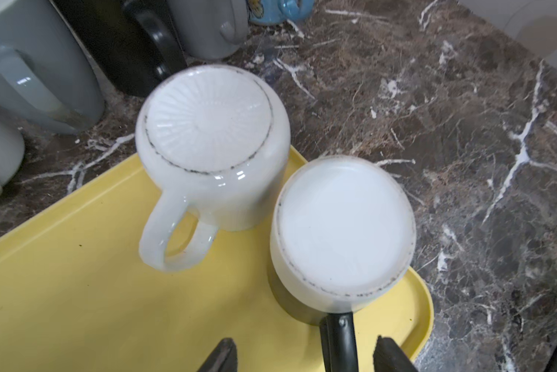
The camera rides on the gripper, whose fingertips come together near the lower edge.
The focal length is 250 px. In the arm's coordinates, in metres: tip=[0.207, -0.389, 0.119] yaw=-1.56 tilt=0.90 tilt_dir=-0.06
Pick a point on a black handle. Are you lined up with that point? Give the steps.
Black handle: pixel (339, 359)
Spot straight below the gripper: (291, 346)
Gap right in the picture ≈ 0.023 m
Gap up in the picture ≈ -0.004 m
Picture right, in the arm's axes = (cos(yaw), sin(yaw)) = (cos(-1.56), sin(-1.56)) = (0.011, -1.000)
Picture up, in the arm's axes = (-sin(yaw), cos(yaw)) = (1.000, 0.011)
Move = gap right × picture right + gap up × picture up = 0.023 × (0.011, -1.000) + (-0.004) × (1.000, 0.011) = (-0.004, -0.023) m
New position = tip + move = (0.207, -0.389) + (-0.004, -0.023) = (0.203, -0.412) m
Distance to move = √((-0.004)² + (-0.023)²) = 0.023 m
Lined up (within 0.02 m)? 0.023 ≥ 0.02, so no
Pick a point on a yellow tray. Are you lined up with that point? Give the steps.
Yellow tray: pixel (69, 298)
Spot straight below the gripper: (291, 346)
Gap right in the picture ≈ -0.168 m
Gap up in the picture ≈ 0.032 m
Picture right, in the arm's axes = (cos(yaw), sin(yaw)) = (cos(-1.56), sin(-1.56)) = (0.011, -1.000)
Picture up, in the arm's axes = (-sin(yaw), cos(yaw)) = (1.000, 0.011)
Move = gap right × picture right + gap up × picture up = -0.168 × (0.011, -1.000) + 0.032 × (1.000, 0.011) = (0.030, 0.168) m
New position = tip + move = (0.207, -0.389) + (0.030, 0.168) = (0.237, -0.221) m
Distance to move = √(0.030² + 0.168²) = 0.171 m
Lined up (within 0.02 m)? 0.171 ≥ 0.02, so no
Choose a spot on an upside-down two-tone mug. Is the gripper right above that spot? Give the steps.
Upside-down two-tone mug: pixel (341, 228)
Spot straight below the gripper: (291, 346)
Gap right in the picture ≈ 0.018 m
Gap up in the picture ≈ 0.049 m
Picture right, in the arm's axes = (cos(yaw), sin(yaw)) = (cos(-1.56), sin(-1.56)) = (0.011, -1.000)
Picture up, in the arm's axes = (-sin(yaw), cos(yaw)) = (1.000, 0.011)
Move = gap right × picture right + gap up × picture up = 0.018 × (0.011, -1.000) + 0.049 × (1.000, 0.011) = (0.049, -0.017) m
New position = tip + move = (0.207, -0.389) + (0.049, -0.017) = (0.256, -0.406) m
Distance to move = √(0.049² + (-0.017)²) = 0.052 m
Lined up (within 0.02 m)? 0.052 ≥ 0.02, so no
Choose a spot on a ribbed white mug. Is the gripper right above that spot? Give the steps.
Ribbed white mug: pixel (210, 144)
Spot straight below the gripper: (291, 346)
Gap right in the picture ≈ -0.053 m
Gap up in the picture ≈ 0.100 m
Picture right, in the arm's axes = (cos(yaw), sin(yaw)) = (cos(-1.56), sin(-1.56)) = (0.011, -1.000)
Picture up, in the arm's axes = (-sin(yaw), cos(yaw)) = (1.000, 0.011)
Move = gap right × picture right + gap up × picture up = -0.053 × (0.011, -1.000) + 0.100 × (1.000, 0.011) = (0.099, 0.054) m
New position = tip + move = (0.207, -0.389) + (0.099, 0.054) = (0.306, -0.335) m
Distance to move = √(0.099² + 0.054²) = 0.113 m
Lined up (within 0.02 m)? 0.113 ≥ 0.02, so no
